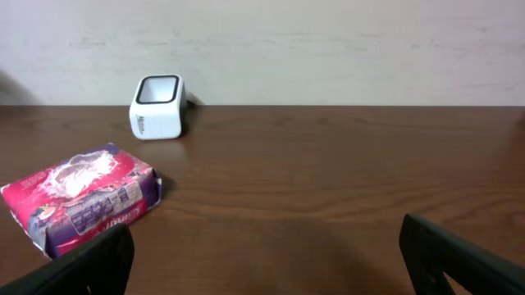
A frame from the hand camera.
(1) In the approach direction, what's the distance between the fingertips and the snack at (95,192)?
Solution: 16.1 centimetres
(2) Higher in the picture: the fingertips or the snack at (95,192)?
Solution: The snack at (95,192)
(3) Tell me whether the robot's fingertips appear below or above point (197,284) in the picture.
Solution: Above
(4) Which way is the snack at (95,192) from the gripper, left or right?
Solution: Left
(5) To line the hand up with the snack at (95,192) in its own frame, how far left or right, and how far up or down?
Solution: 17.5 centimetres to the left, 8.9 centimetres down
